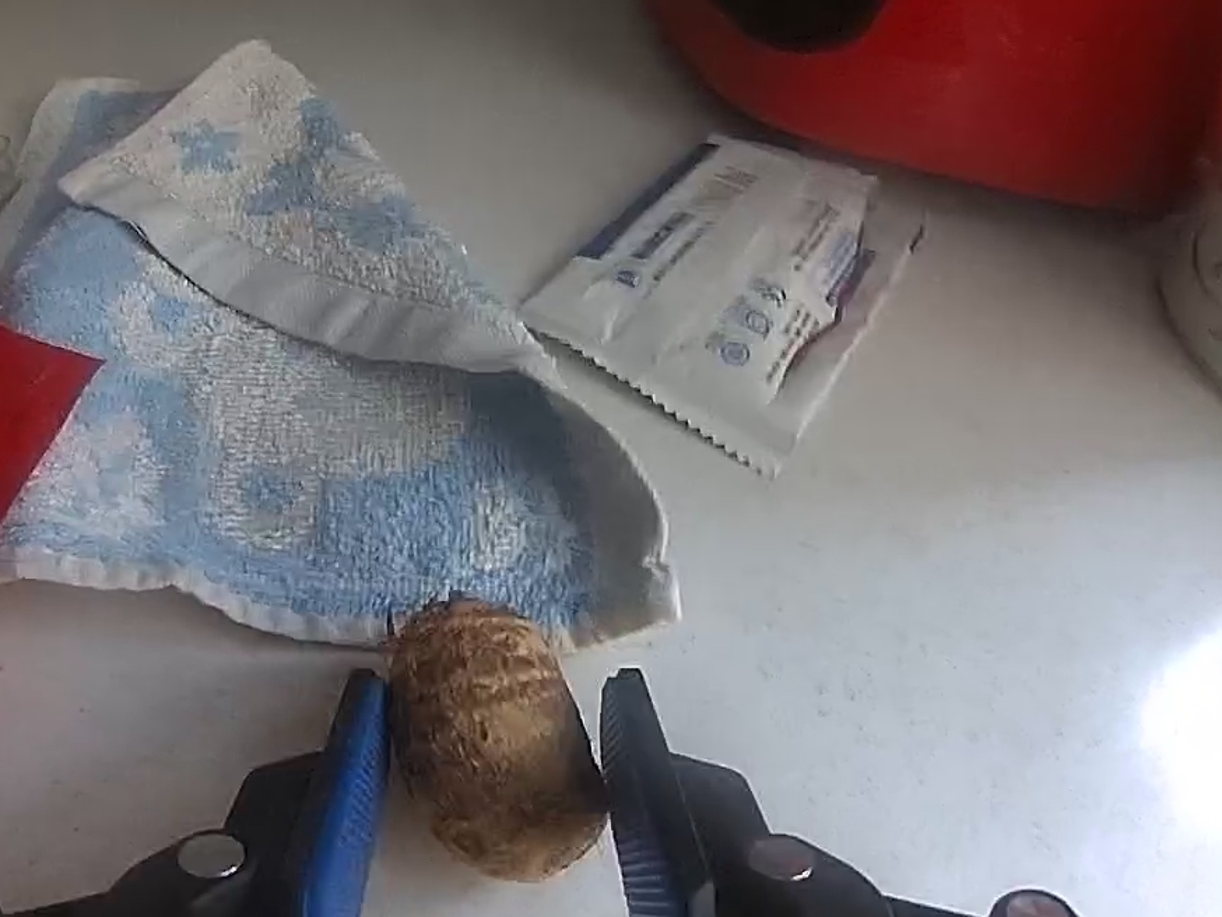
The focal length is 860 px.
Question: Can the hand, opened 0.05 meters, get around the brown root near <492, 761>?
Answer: Yes

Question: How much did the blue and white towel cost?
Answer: I can't tell the towel's price from this photo.

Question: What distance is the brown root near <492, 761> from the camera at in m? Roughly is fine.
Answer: 0.11 meters

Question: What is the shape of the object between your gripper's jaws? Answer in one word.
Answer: Oval

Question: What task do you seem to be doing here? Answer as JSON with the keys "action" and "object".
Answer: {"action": "grasp", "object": "brown root vegetable"}

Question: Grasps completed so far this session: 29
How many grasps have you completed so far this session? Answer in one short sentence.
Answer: I have completed 29 grasps so far this session.

